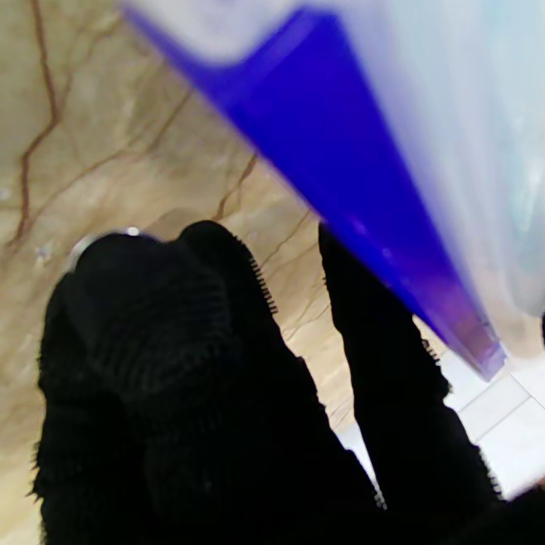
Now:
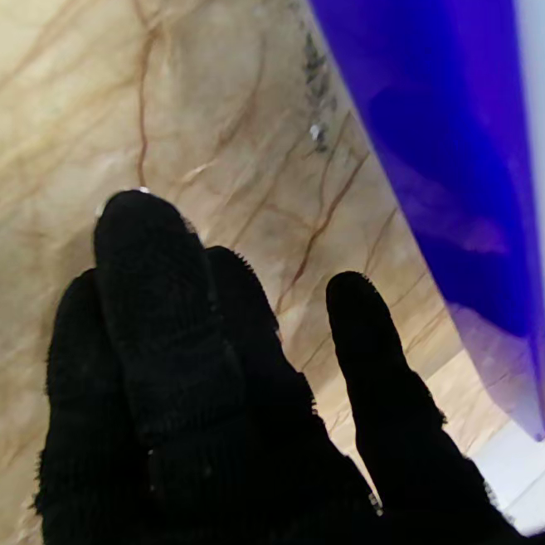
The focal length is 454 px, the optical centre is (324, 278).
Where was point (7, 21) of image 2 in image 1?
out of view
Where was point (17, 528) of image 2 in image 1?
out of view
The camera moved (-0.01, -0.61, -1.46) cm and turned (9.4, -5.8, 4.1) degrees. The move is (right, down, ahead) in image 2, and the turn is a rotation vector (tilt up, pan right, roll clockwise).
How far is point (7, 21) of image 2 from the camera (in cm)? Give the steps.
Same point in image 1: out of view, so can't triangulate
Depth ≈ 7.7 cm
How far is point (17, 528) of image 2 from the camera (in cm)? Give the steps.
Same point in image 1: out of view, so can't triangulate
Depth ≈ 14.6 cm
